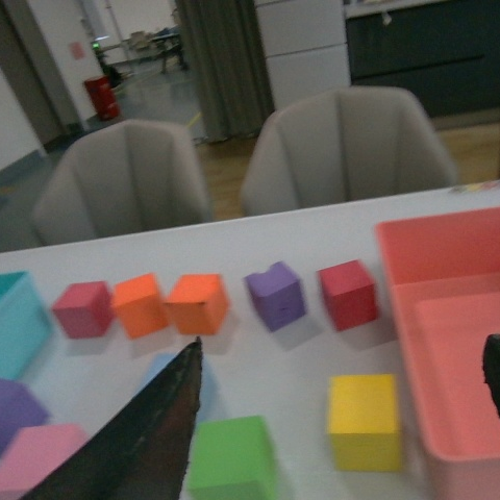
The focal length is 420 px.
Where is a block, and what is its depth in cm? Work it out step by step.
Position in the image: (364, 421)
Endpoints: (362, 375), (365, 470)
Span in pixels = √((365 - 362)² + (470 - 375)²) = 95 px
True span ≈ 8.5 cm
Distance from the camera = focal length × true span / span in pixels = 420 × 8.5 / 95 = 37.6 cm
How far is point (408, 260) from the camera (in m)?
0.572
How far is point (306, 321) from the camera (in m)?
0.569
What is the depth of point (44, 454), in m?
0.383
